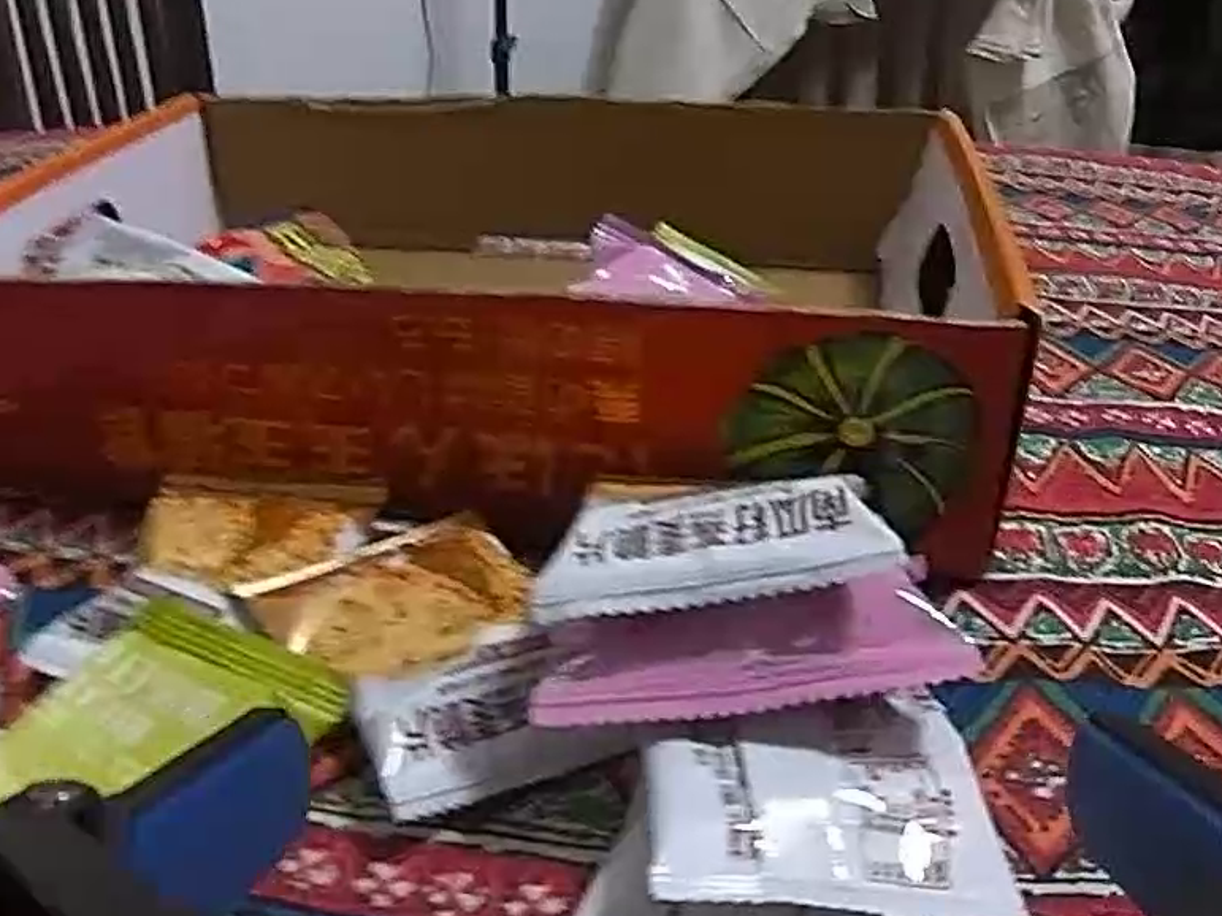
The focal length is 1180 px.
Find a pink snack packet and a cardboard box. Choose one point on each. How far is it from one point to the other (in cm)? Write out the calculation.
Pink snack packet: at (853, 639), depth ~ 19.9 cm
Cardboard box: at (457, 381), depth ~ 27.1 cm
Difference in the image plane ~ 9.5 cm
Depth difference = 27.1 - 19.9 = 7.2 cm
Total distance = sqrt(difference in the image plane**2 + depth difference**2) = sqrt(9.5**2 + 7.2**2) = 11.9 cm
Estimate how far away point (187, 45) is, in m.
1.148
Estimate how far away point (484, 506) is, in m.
0.288
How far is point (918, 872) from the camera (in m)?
0.176
